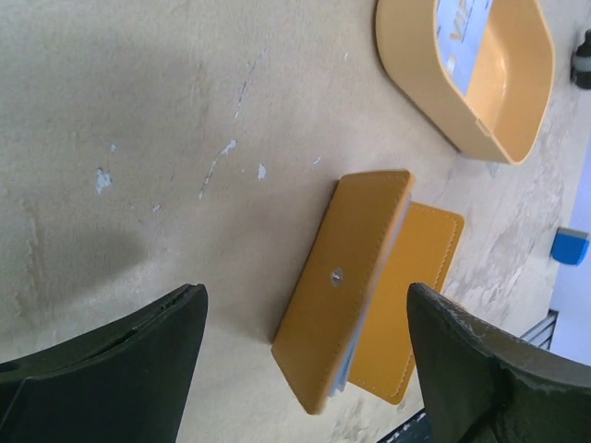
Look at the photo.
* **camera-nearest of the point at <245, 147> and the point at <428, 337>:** The point at <428, 337>.
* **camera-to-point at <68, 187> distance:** 14.4 cm.
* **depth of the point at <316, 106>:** 20.8 cm.
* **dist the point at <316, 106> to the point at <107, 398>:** 16.6 cm.
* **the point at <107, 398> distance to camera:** 8.2 cm.
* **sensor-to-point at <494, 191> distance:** 38.4 cm.
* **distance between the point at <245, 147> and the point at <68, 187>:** 7.4 cm.
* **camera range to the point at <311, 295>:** 19.8 cm.
